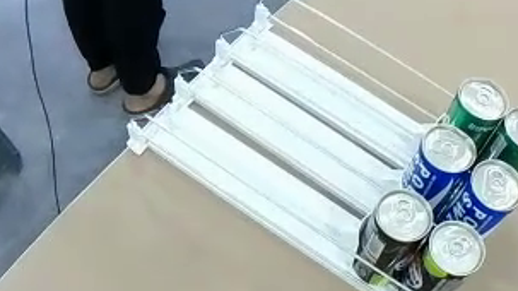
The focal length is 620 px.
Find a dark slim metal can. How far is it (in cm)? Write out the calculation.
Position in the image: (453, 252)
Edges: (422, 248), (458, 284)
Size in pixels = sqrt((458 - 422)^2 + (284 - 248)^2) = 51 px
Real size ≈ 4.6 cm
Depth = focal length * real size / size in pixels = 620 * 4.6 / 51 = 55.9 cm
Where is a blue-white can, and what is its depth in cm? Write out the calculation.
Position in the image: (447, 153)
Edges: (417, 151), (462, 181)
Size in pixels = sqrt((462 - 417)^2 + (181 - 151)^2) = 54 px
Real size ≈ 4.8 cm
Depth = focal length * real size / size in pixels = 620 * 4.8 / 54 = 55.1 cm
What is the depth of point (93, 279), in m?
0.59
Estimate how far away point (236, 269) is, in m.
0.62
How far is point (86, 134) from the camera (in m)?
1.66
